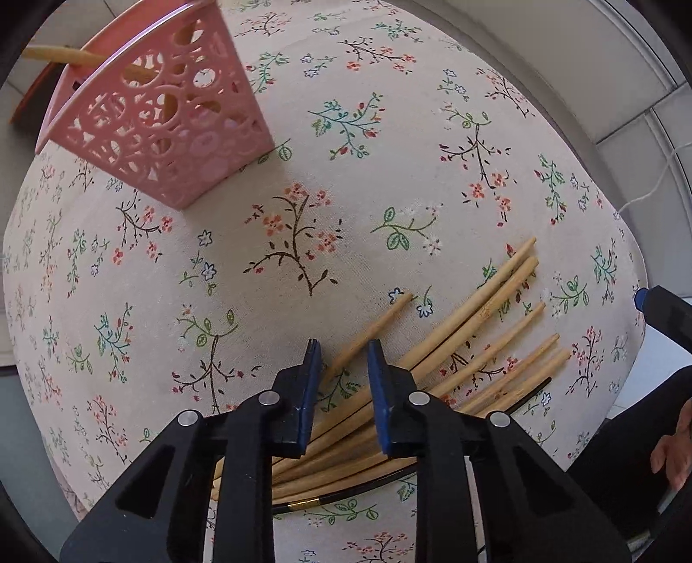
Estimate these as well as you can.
point [310, 489] depth (from camera): 0.12 m
point [433, 91] depth (from camera): 0.14 m
point [184, 237] depth (from camera): 0.13 m
point [281, 84] depth (from camera): 0.14 m
point [266, 73] depth (from camera): 0.14 m
